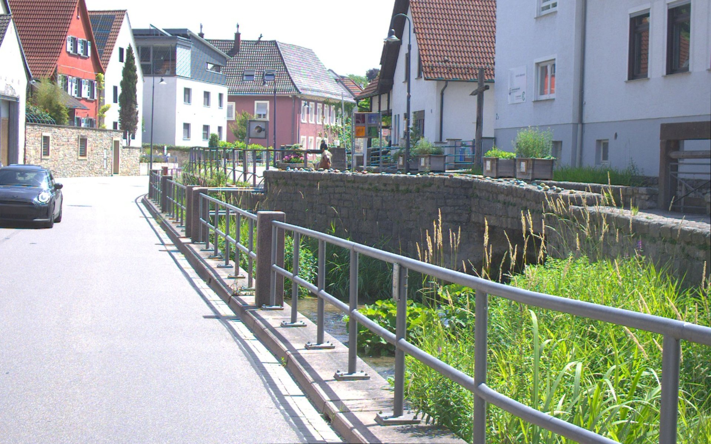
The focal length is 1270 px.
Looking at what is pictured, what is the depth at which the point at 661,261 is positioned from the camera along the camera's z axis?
14395mm

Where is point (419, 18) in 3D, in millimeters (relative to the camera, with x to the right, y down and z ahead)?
(3009, -9019, 57929)

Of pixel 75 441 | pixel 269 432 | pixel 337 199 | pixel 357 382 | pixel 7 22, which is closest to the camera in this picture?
pixel 75 441

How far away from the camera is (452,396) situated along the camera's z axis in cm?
755

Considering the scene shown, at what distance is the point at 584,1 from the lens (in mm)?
37734

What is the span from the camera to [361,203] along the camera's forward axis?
23509 millimetres

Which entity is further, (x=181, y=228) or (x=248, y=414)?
(x=181, y=228)

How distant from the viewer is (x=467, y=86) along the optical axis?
2051 inches

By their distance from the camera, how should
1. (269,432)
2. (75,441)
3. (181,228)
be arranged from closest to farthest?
(75,441) → (269,432) → (181,228)

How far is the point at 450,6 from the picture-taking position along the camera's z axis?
54367mm

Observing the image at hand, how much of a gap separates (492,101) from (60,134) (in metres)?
31.9

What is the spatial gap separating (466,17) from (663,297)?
4338cm

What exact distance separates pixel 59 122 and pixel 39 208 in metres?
42.9

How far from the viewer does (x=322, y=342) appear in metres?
11.6

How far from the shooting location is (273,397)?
929 centimetres

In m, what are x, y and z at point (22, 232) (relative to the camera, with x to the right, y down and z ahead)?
(-7.20, 0.32, 27.59)

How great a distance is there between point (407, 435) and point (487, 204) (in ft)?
44.8

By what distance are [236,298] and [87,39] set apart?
65.7 meters

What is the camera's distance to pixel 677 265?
45.7 feet

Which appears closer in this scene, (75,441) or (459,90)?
(75,441)

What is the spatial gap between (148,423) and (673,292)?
6.74 meters

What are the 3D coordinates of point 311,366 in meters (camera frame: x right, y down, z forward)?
(-0.33, 1.19, 10.25)

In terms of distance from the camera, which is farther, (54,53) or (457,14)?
(54,53)
